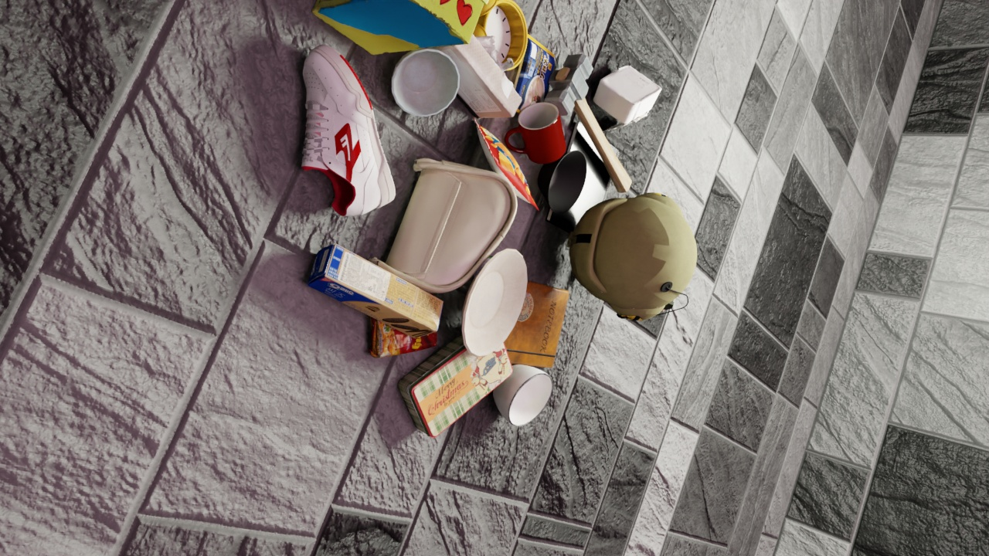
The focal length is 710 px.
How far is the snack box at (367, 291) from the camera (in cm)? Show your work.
Edge pixels: (314, 261), (439, 324)
Physical size: about 21.0 cm
Size in the image = sqrt((439 - 314)^2 + (324 - 261)^2) = 140 px
Distance = focal length * physical size / size in the image = 710 * 21.0 / 140 = 106.5 cm
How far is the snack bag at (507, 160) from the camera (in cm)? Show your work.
Edge pixels: (474, 120), (537, 209)
Physical size: about 18.7 cm
Size in the image = sqrt((537 - 474)^2 + (209 - 120)^2) = 109 px
Distance = focal length * physical size / size in the image = 710 * 18.7 / 109 = 121.8 cm
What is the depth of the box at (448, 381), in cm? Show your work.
Edge pixels: (412, 421), (504, 347)
Physical size: about 20.5 cm
Size in the image = sqrt((504 - 412)^2 + (421 - 347)^2) = 118 px
Distance = focal length * physical size / size in the image = 710 * 20.5 / 118 = 123.3 cm
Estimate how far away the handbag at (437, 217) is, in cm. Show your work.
Edge pixels: (475, 167), (424, 290)
Physical size: about 21.7 cm
Size in the image = sqrt((475 - 424)^2 + (290 - 167)^2) = 133 px
Distance = focal length * physical size / size in the image = 710 * 21.7 / 133 = 115.8 cm
